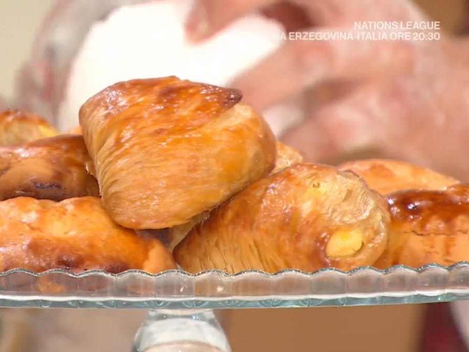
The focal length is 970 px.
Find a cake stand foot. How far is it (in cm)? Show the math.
Position in the image: (181, 332)
Edge pixels: (137, 332), (225, 333)
Size in the image = √((225 - 137)² + (333 - 332)²) = 88 px
True size ≈ 4.3 cm
Distance = focal length × true size / size in the image = 970 × 4.3 / 88 = 47.4 cm
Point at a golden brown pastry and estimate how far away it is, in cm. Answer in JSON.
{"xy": [50, 238], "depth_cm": 38.1}
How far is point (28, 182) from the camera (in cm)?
41.5
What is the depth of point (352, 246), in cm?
37.8
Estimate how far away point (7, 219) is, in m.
0.39
